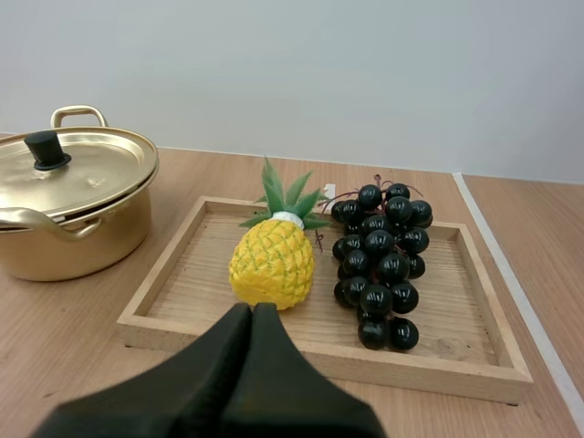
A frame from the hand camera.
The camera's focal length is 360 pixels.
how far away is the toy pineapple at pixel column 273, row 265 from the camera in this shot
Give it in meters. Roughly 0.228 meters.
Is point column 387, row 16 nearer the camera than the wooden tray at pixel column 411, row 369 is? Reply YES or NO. NO
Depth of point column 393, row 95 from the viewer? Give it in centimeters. It's roughly 42.3 centimeters from the lens.
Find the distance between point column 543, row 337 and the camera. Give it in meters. It's 0.263 meters away.
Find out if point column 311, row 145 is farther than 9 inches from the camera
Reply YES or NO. YES
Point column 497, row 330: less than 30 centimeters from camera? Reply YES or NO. YES
